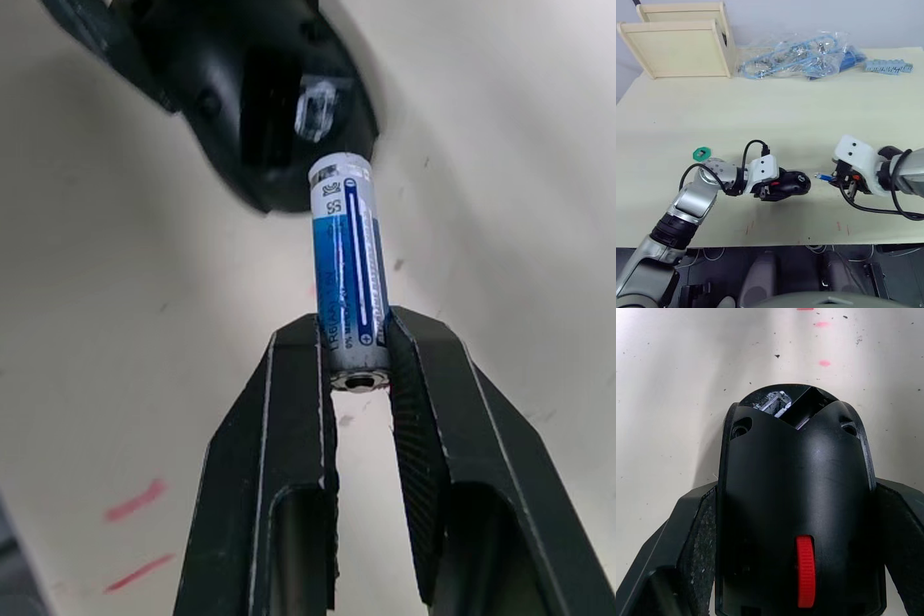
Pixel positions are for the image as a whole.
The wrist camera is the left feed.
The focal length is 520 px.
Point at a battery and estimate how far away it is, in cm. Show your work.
Position in the image: (344, 259)
Edges: (316, 266), (383, 261)
Apparent span = √((383 - 316)² + (266 - 261)²) = 67 px
Physical span ≈ 1.3 cm
Distance = focal length · physical span / apparent span = 520 · 1.3 / 67 = 10.1 cm
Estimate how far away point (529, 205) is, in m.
0.188
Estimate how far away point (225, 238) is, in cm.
18.2
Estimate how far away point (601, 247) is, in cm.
18.6
